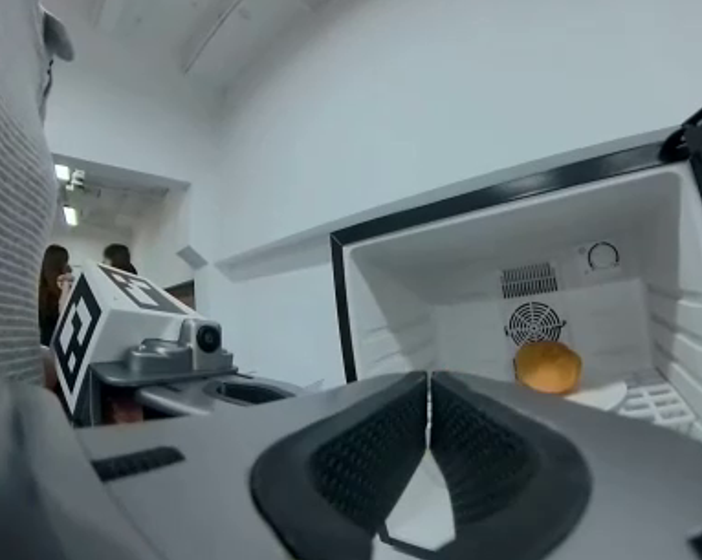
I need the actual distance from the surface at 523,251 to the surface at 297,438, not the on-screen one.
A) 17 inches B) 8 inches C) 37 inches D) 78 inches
A)
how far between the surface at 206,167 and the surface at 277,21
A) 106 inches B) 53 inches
B)
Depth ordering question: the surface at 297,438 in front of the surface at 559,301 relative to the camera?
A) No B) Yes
B)
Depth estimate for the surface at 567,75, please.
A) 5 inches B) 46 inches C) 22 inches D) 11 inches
C)
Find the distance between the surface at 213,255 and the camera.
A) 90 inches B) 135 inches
A)
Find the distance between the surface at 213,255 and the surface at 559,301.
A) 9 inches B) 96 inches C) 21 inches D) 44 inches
B)
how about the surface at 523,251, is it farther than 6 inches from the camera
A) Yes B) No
A)
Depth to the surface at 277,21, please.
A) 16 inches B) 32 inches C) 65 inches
C)
